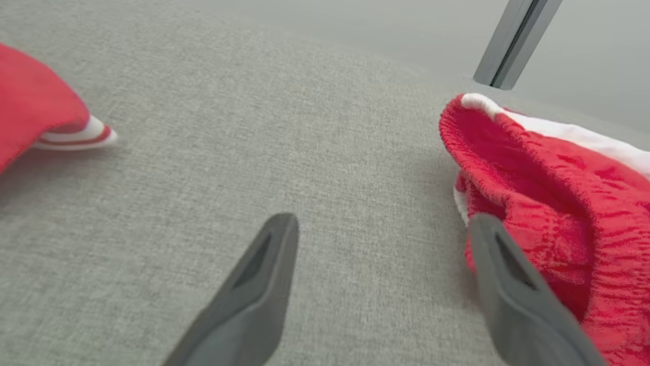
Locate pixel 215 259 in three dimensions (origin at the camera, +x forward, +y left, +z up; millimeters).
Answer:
(165, 38, -27)

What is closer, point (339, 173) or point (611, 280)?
point (611, 280)

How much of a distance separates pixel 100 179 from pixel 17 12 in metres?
0.162

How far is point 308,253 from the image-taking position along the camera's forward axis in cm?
17.4

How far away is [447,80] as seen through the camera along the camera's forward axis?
335mm

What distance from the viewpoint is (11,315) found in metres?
0.142

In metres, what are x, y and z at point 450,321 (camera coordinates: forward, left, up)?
(0.160, -0.046, -0.051)

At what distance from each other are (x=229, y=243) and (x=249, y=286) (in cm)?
8.7

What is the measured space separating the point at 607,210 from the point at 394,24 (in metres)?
0.497

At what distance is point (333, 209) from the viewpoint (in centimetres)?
19.3

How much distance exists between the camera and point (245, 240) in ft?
0.570

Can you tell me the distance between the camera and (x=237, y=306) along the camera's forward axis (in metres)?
0.082

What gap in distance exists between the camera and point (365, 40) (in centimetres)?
61.4

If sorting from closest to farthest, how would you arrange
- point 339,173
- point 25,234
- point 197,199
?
point 25,234 → point 197,199 → point 339,173

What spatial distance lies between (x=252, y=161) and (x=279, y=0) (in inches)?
17.96

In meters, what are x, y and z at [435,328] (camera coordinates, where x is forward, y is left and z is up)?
(0.157, -0.040, -0.053)

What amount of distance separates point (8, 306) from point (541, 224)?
0.174m

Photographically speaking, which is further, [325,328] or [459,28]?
[459,28]

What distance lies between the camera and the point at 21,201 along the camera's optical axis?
0.171 metres

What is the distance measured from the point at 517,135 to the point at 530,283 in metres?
0.117

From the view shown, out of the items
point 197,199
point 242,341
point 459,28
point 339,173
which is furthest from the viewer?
point 459,28

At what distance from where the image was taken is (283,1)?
603mm

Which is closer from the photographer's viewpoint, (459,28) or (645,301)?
(645,301)
